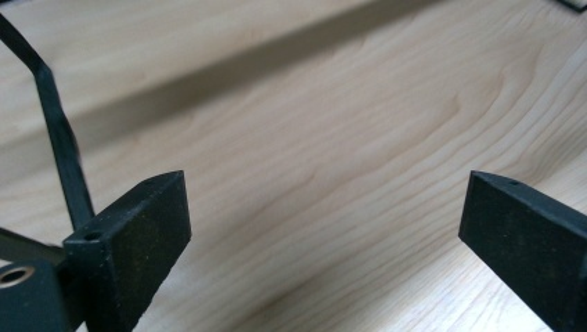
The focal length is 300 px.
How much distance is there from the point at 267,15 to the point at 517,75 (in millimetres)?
219

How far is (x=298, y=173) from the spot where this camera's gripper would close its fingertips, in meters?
0.083

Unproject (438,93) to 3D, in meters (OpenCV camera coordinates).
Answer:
(0.111, -0.056, 0.231)

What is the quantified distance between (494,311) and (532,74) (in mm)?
196

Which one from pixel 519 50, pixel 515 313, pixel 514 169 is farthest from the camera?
pixel 519 50

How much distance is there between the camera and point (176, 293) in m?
0.160

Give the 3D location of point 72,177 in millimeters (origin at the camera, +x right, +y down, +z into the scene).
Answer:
(-144, 7, 194)

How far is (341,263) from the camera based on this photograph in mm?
168

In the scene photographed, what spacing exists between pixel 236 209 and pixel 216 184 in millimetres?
22

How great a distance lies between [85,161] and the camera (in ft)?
0.647

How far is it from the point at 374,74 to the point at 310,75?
51 millimetres

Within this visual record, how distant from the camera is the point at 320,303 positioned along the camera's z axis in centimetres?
15.8

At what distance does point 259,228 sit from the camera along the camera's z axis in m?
0.178

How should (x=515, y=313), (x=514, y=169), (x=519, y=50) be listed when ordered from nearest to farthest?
1. (x=515, y=313)
2. (x=514, y=169)
3. (x=519, y=50)

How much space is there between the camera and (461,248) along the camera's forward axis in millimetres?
172

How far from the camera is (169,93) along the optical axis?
0.228 meters

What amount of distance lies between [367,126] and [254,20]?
152mm

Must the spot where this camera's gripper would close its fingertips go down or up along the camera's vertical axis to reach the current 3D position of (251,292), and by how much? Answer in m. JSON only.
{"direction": "down", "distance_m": 0.060}

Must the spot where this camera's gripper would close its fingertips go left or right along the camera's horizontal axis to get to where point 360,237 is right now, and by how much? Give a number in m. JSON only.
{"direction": "right", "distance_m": 0.030}

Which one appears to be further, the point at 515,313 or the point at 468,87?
the point at 468,87

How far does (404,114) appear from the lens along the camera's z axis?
8.65 inches

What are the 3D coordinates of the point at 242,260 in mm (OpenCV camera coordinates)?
(-29, 53, 169)

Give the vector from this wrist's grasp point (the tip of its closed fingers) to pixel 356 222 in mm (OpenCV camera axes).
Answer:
(28, 26, 67)

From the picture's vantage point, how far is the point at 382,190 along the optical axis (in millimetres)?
190

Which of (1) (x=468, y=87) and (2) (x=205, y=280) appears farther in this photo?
(1) (x=468, y=87)

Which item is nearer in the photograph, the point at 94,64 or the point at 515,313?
the point at 515,313

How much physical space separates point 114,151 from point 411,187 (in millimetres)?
197
